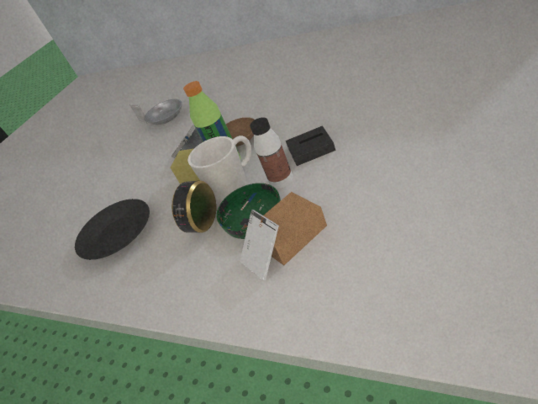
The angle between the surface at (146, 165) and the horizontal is 0 degrees.
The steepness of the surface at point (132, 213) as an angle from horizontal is 27 degrees.
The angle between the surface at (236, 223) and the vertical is 90 degrees.
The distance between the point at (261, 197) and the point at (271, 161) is 67 mm.
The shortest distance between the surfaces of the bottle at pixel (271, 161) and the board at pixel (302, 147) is 19 mm.
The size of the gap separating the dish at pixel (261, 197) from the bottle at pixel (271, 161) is 14 mm.
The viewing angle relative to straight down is 51 degrees.
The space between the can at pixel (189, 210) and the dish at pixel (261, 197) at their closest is 12 mm.
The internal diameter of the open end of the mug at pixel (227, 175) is 77 mm.
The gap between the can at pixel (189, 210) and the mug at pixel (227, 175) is 11 mm.
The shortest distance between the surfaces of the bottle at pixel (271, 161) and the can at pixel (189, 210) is 93 mm.
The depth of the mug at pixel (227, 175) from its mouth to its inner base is 78 mm.
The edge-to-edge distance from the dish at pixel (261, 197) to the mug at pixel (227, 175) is 13 mm.
